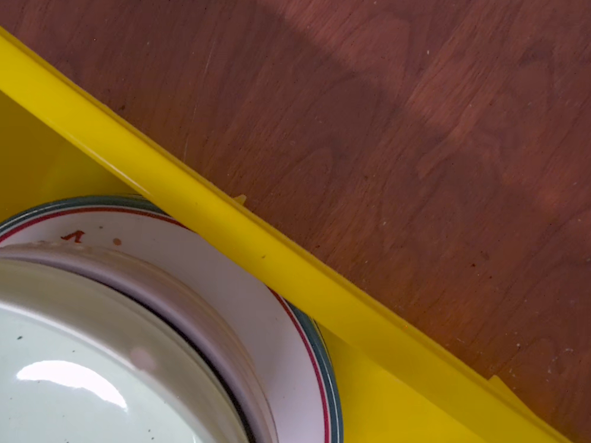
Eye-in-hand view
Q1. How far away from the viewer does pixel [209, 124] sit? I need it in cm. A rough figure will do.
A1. Depth: 21 cm.

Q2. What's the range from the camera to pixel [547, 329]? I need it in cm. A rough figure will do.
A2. Looks like 22 cm.

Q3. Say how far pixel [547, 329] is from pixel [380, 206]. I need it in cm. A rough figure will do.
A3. 11 cm or so.

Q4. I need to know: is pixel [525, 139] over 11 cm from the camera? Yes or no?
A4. Yes

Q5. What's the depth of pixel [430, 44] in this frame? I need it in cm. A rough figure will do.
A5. Depth: 21 cm.

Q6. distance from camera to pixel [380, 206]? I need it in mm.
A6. I'd estimate 211 mm.

